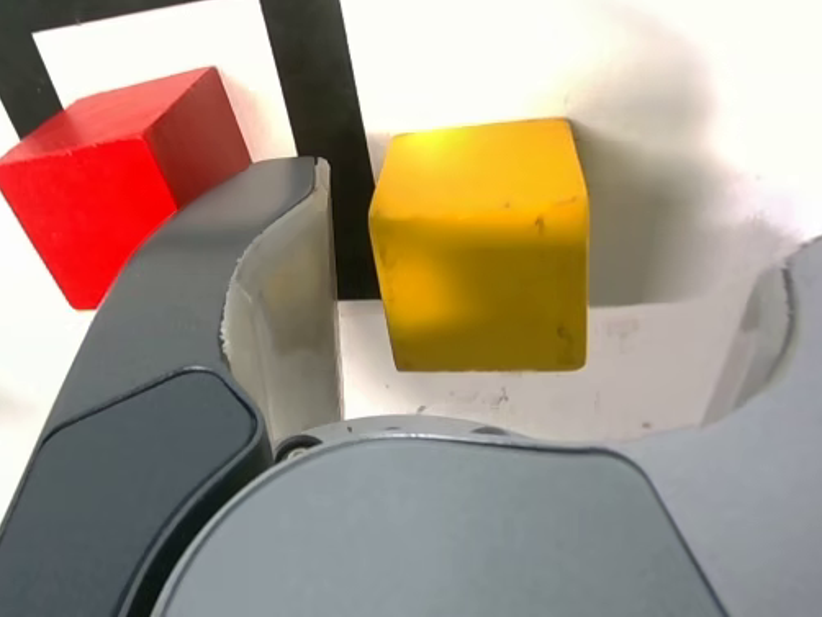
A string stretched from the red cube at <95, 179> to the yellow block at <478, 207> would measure 3.0 in.
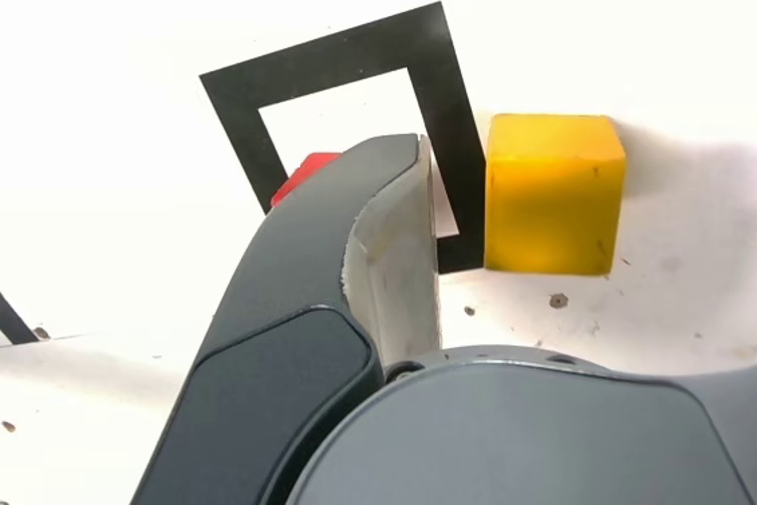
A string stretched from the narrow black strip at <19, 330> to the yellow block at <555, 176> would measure 12.1 in.
